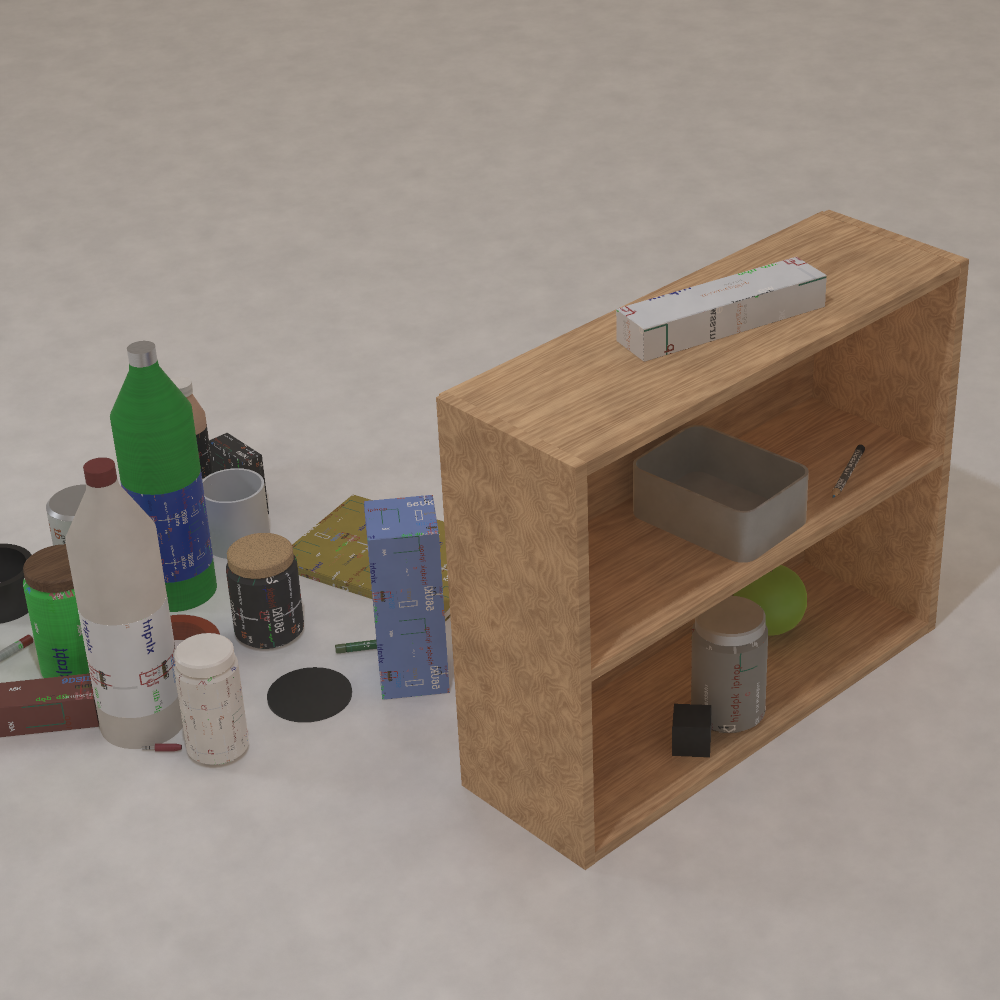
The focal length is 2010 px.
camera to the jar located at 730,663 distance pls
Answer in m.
1.95 metres
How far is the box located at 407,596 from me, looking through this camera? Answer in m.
2.03 metres
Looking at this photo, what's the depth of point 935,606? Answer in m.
2.14 metres
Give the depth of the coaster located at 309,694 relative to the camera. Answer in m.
2.10 metres
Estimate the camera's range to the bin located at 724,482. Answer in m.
2.00 metres
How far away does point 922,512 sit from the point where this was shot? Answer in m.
2.09 metres
